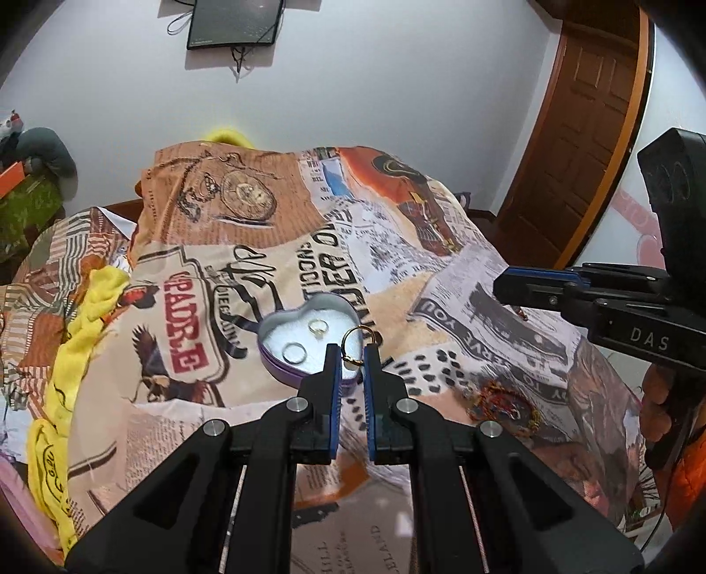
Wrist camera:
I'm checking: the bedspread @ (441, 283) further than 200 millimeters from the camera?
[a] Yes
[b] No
[a]
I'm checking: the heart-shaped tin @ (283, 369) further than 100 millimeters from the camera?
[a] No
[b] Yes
[b]
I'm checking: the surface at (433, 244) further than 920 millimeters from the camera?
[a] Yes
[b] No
[b]
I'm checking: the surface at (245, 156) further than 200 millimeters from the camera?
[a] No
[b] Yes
[b]
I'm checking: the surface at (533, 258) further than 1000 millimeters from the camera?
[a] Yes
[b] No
[a]
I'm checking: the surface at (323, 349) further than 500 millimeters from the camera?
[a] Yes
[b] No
[b]
